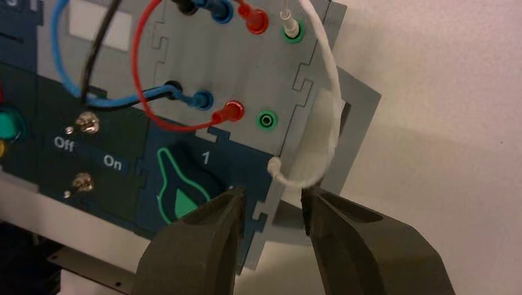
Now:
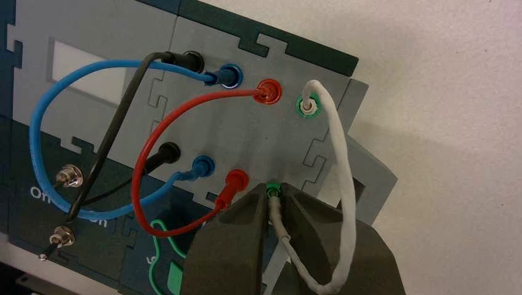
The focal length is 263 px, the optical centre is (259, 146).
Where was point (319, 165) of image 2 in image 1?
[307, 89]
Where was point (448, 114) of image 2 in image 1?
[439, 53]
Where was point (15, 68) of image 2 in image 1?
[38, 26]
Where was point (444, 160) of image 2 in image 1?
[438, 100]
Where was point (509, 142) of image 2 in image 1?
[503, 76]
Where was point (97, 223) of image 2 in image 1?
[113, 166]
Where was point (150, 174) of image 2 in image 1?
[157, 114]
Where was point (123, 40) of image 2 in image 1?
out of view
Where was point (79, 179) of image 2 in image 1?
[95, 125]
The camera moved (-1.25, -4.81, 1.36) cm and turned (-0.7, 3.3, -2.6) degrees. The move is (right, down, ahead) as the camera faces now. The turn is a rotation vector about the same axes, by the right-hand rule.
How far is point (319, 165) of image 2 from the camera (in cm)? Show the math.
Match in image 1: (307, 89)
Lens distortion: small
Corrected for the turn = (307, 89) rotated by (0.7, -3.3, 2.6) degrees = (294, 88)
Shift in y = 88 - 165 = -77 px
Pixels from centre = 88 - 146 = -58 px
Depth = (focal length · move down - pixels from centre · move ahead) / shift = (263 · (-4.81) - (-58) · 1.36) / (-77) = (-1265.03 - (-78.88)) / (-77) = -1186.15 / (-77) = 15.4 cm
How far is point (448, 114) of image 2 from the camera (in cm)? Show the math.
Match in image 1: (439, 53)
Lens distortion: small
Corrected for the turn = (439, 53) rotated by (0.7, -3.3, 2.6) degrees = (422, 61)
Shift in y = 61 - 114 = -53 px
Pixels from centre = 61 - 146 = -85 px
Depth = (focal length · move down - pixels from centre · move ahead) / shift = (263 · (-4.81) - (-85) · 1.36) / (-53) = (-1265.03 - (-115.6)) / (-53) = -1149.43 / (-53) = 21.7 cm
